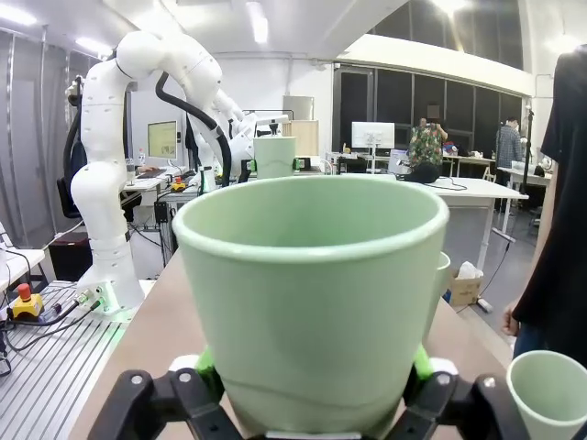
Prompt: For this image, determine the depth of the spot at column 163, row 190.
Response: I'd say 2.46 metres.

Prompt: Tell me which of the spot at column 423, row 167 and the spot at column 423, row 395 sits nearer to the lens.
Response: The spot at column 423, row 395 is closer to the camera.

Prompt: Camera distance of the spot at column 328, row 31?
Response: The camera is 3.79 metres from the spot at column 328, row 31.

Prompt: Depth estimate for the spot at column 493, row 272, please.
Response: About 2.77 metres from the camera.

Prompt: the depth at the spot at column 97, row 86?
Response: Estimated at 0.62 metres.

